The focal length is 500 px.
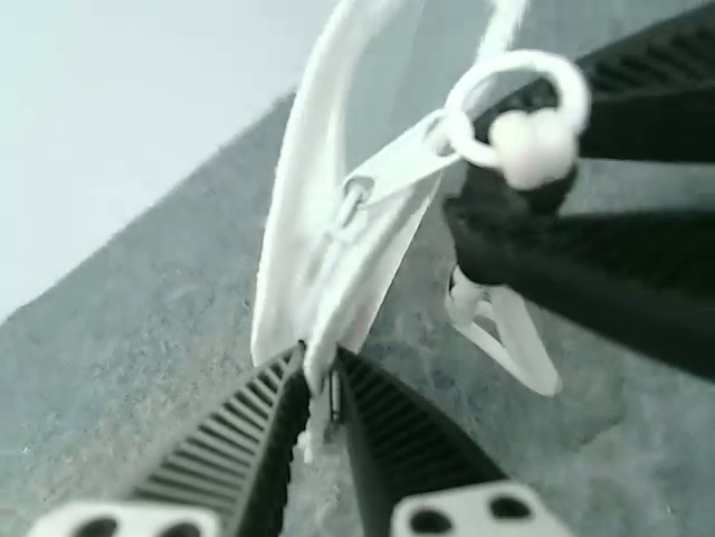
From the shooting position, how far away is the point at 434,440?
0.091 m

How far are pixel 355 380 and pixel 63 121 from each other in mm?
361

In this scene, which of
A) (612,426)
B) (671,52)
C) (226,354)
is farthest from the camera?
(226,354)

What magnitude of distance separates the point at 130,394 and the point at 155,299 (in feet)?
0.220

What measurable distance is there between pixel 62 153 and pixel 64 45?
0.080 meters

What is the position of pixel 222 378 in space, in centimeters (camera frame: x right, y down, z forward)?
(-8.1, 6.1, 30.0)

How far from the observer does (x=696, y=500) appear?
0.637 feet

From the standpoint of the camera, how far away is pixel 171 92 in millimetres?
392

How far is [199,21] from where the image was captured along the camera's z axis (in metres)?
0.379

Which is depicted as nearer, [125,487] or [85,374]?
[125,487]

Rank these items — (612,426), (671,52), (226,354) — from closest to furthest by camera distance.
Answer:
(671,52) → (612,426) → (226,354)

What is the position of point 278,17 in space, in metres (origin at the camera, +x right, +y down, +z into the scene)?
(-0.063, -0.205, 0.401)

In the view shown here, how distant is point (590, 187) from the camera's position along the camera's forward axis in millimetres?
269

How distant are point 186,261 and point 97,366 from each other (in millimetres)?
92

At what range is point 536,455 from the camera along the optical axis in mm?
222

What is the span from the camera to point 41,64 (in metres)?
0.342

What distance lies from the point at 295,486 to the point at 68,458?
0.541ft

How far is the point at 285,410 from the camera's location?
10.3 centimetres

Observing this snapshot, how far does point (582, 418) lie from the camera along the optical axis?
22.1 cm

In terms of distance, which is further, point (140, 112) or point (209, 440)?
point (140, 112)

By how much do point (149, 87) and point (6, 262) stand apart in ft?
0.601

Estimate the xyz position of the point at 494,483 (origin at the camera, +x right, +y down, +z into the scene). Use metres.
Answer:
(0.021, 0.032, 0.078)

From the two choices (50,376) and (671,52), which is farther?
(50,376)
